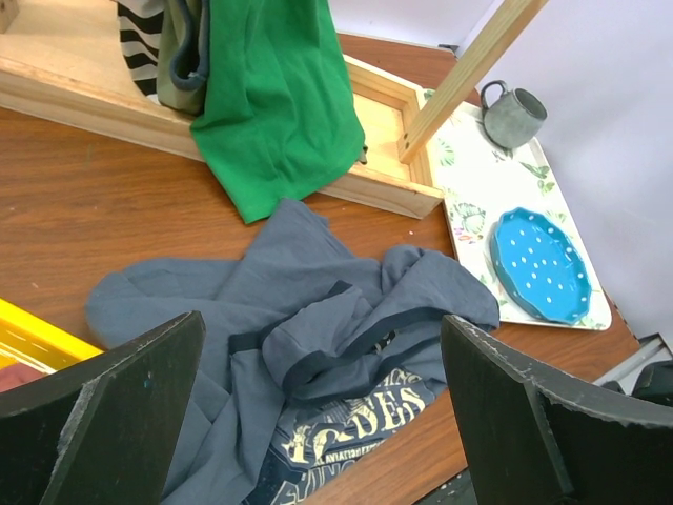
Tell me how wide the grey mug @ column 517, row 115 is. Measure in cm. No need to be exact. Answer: Maybe 13cm.
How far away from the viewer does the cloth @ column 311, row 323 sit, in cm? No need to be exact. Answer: The cloth @ column 311, row 323 sits about 34cm away.
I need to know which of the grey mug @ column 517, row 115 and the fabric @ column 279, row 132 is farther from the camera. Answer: The grey mug is farther.
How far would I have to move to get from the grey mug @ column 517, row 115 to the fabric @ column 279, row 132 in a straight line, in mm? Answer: They're about 476mm apart.
